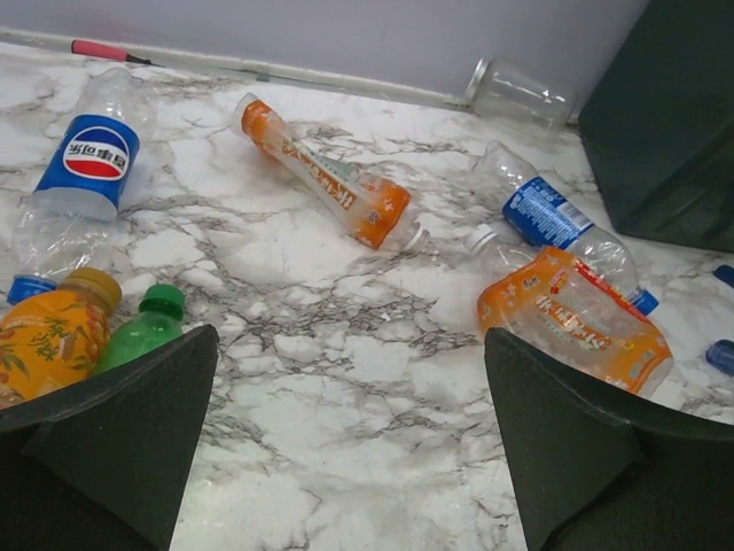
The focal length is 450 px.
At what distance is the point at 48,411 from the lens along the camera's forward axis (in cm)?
8.0

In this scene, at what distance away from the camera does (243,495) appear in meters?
0.308

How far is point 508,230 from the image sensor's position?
491 mm

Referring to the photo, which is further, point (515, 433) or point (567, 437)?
point (515, 433)

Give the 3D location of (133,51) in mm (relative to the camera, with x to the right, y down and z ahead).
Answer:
(-278, -270, 521)

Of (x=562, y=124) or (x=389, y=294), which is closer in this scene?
(x=389, y=294)

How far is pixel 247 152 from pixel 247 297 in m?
0.174

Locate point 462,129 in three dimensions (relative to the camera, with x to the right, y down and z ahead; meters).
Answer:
(0.116, -0.192, 0.566)

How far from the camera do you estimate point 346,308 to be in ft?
1.312

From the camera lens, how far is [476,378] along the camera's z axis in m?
0.391

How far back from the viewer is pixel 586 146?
1.943 feet

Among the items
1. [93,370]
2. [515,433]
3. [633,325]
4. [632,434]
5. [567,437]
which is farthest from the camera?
[633,325]

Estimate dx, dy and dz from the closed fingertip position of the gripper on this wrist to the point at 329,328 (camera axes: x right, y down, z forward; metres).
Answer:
(-0.029, 0.022, 0.237)

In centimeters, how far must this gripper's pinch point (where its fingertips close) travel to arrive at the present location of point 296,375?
22.4

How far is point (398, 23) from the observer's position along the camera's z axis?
52.6 centimetres

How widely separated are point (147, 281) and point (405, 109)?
0.368 metres

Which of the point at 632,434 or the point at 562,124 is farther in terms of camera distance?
the point at 562,124

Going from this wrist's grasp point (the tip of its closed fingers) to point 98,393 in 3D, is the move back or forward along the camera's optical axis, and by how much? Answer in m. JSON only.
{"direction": "back", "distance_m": 0.059}

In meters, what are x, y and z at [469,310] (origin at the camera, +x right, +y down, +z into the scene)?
(0.094, 0.028, 0.427)

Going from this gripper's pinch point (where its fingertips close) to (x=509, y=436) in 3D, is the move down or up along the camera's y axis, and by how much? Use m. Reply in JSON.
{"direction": "down", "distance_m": 0.024}

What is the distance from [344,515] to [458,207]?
1.067ft

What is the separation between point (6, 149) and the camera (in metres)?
0.410

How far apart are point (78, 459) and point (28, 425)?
1.2 centimetres

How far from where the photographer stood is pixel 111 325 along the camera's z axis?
1.144 ft

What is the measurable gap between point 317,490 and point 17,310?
0.230 meters

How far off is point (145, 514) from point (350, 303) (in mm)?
305

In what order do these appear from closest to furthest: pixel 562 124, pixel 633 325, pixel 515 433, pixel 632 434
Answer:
pixel 632 434, pixel 515 433, pixel 633 325, pixel 562 124
